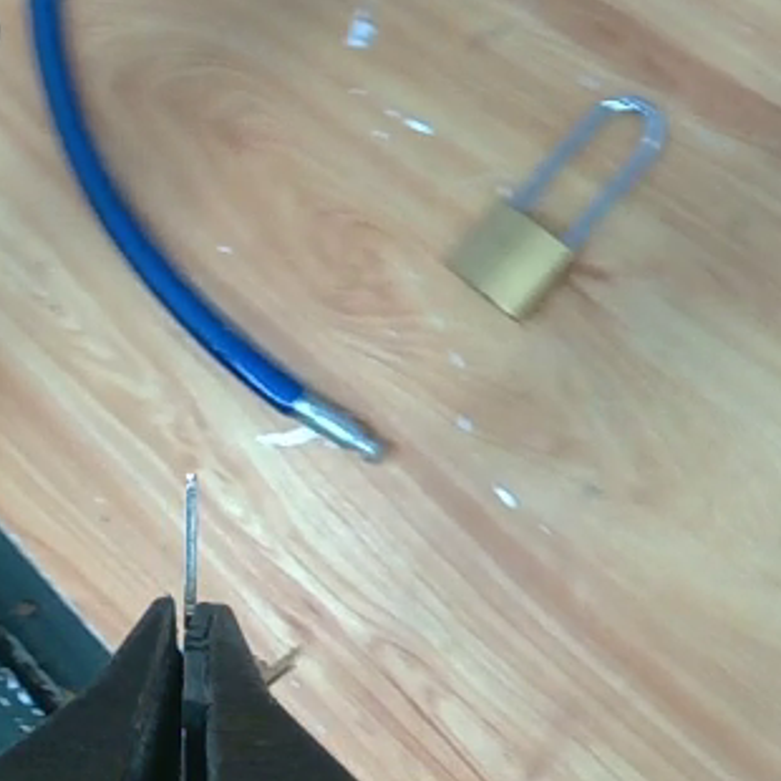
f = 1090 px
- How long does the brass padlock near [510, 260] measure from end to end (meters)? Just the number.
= 0.074
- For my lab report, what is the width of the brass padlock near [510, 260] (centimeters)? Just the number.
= 2.5
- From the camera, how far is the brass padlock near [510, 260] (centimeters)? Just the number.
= 33.7
